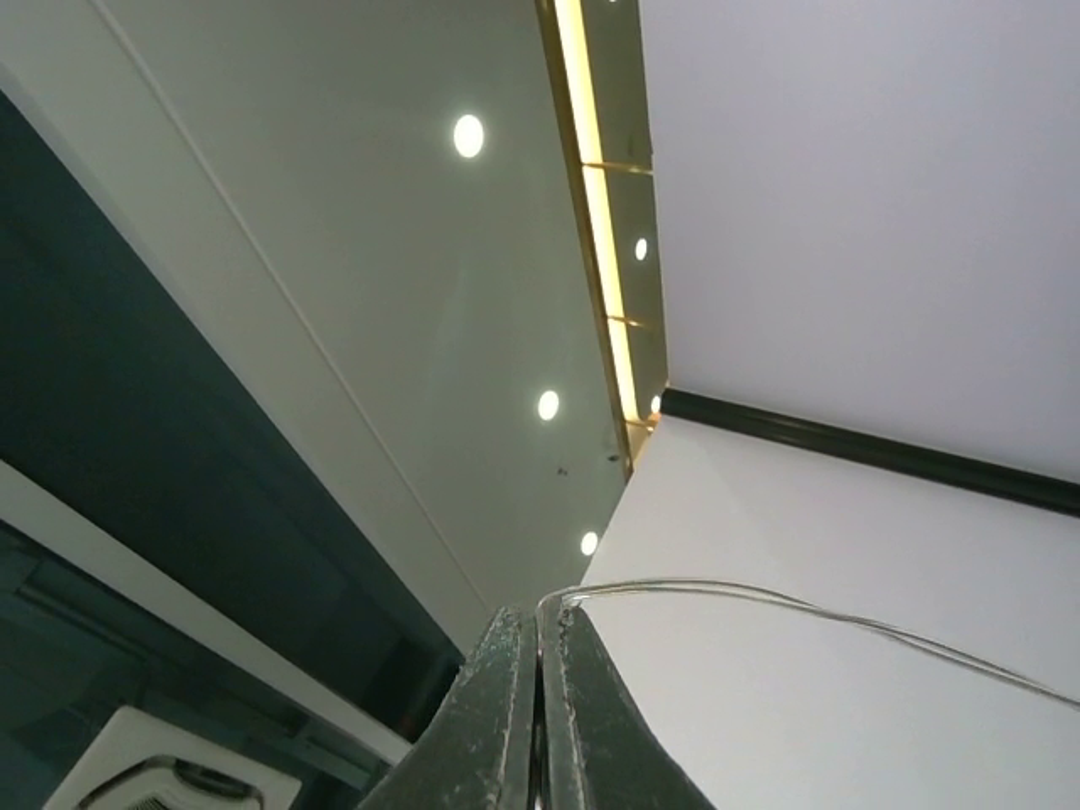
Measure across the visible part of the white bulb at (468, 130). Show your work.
True span ≈ 12.3 cm
Edges: (468, 115), (468, 157)
Span in the image = 157 − 115 = 42 px
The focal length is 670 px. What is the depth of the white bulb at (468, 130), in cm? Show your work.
Depth = focal length × true span ÷ span in the image = 670 × 12.3 ÷ 42 = 196.2 cm
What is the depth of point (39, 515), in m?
1.171
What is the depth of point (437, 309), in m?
2.096
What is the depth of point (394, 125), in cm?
176.7
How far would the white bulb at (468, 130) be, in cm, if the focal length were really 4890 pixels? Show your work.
Depth = focal length × true span ÷ span in the image = 4890 × 12.3 ÷ 42 = 1432.1 cm
